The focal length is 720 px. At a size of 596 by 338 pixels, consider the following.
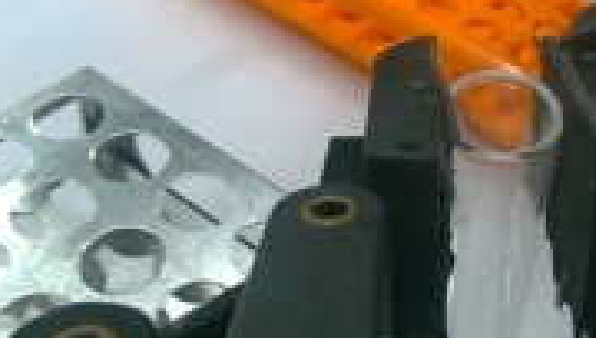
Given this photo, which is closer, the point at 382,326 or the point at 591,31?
the point at 382,326

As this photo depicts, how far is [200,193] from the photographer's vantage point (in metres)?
0.197

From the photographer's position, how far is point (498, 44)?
28.1 centimetres

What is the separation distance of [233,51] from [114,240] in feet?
0.602

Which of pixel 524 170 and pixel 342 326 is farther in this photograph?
pixel 524 170

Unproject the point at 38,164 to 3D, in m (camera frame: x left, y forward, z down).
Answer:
(0.064, 0.194, -0.002)

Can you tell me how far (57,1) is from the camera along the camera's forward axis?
366 millimetres

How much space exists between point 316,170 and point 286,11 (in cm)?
9.1

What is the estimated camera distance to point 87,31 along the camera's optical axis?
0.351 meters

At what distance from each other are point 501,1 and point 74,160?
0.645ft

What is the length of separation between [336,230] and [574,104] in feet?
0.118

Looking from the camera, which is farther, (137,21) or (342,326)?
(137,21)

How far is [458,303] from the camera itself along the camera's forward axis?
101 mm

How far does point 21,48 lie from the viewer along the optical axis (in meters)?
0.340

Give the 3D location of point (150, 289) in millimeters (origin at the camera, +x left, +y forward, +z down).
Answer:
(31, 170, 26)

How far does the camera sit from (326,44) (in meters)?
0.353

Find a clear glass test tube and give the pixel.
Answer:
(488,266)

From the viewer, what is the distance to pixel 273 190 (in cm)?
19.2
